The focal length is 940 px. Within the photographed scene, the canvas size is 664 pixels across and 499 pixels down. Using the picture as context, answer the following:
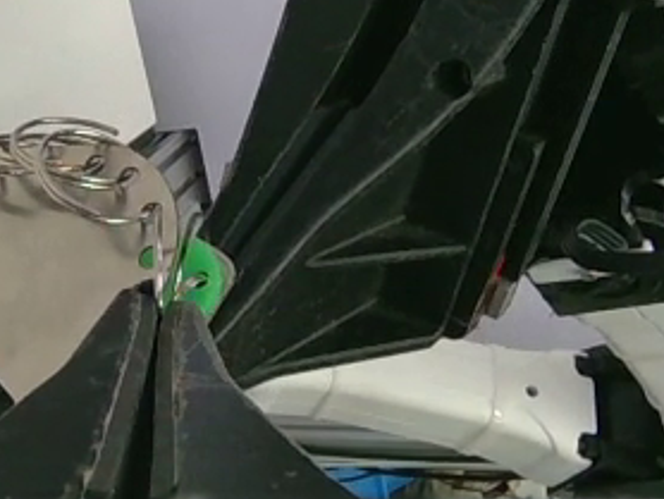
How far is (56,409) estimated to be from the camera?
0.094 meters

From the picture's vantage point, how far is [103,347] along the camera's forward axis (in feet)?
0.376

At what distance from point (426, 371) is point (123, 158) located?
1.195ft

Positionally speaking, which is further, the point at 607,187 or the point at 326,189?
the point at 607,187

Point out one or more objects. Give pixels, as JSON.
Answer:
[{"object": "keyring", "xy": [168, 249]}]

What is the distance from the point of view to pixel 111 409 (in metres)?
0.095

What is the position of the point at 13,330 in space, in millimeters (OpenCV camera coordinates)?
(-58, 15, 166)

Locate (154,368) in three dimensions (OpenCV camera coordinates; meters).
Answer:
(-0.021, 0.014, 0.110)

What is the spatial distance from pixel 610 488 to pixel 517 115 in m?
0.363

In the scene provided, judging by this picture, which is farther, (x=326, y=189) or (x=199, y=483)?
(x=326, y=189)

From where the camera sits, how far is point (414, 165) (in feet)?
0.693

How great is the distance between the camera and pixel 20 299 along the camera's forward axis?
16.6cm

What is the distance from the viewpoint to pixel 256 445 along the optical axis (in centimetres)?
8.8

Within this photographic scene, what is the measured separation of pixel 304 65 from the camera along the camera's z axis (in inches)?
7.58

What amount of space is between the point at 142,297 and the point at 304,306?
58mm

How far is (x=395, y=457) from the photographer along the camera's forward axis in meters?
0.735

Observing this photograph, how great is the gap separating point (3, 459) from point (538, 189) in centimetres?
16.5

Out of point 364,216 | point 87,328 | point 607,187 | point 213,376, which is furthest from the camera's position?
point 607,187
